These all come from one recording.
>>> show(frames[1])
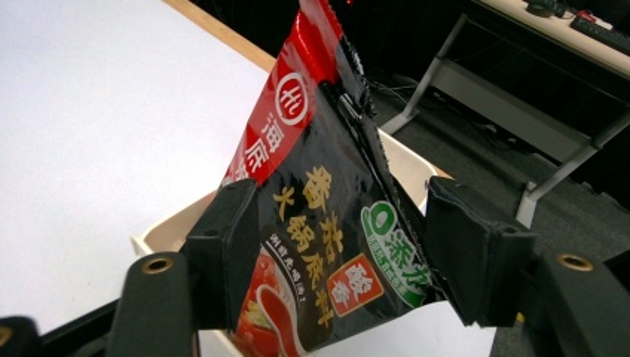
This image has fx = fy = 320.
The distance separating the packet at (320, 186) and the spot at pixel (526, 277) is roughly 0.101 meters.
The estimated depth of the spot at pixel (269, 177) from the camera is 0.191 meters.
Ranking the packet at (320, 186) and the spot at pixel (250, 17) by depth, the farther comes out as the spot at pixel (250, 17).
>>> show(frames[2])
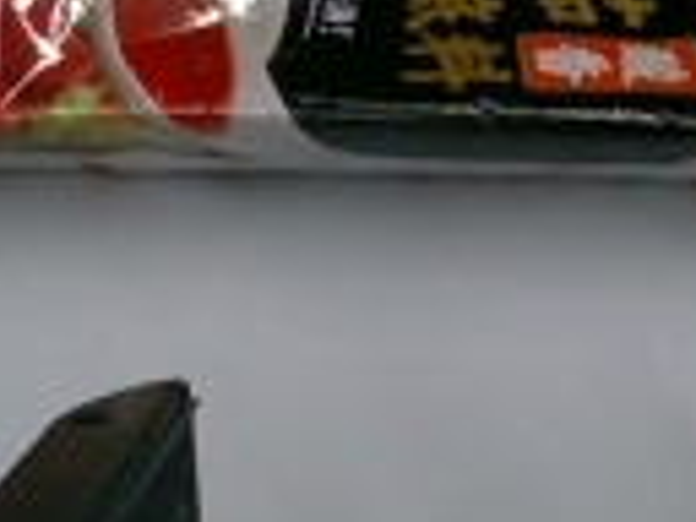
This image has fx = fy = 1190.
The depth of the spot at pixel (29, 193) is 0.221 meters.
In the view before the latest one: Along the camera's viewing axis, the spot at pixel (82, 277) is 0.247 meters out.
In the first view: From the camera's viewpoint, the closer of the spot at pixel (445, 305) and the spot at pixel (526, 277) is the spot at pixel (526, 277).
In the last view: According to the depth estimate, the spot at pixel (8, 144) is 0.200 meters from the camera.
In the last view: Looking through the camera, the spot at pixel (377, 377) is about 0.198 meters away.
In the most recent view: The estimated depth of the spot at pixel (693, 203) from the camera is 0.223 meters.
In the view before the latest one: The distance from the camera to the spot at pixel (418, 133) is 1.770 meters.
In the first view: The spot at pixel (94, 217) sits 0.280 meters from the camera.
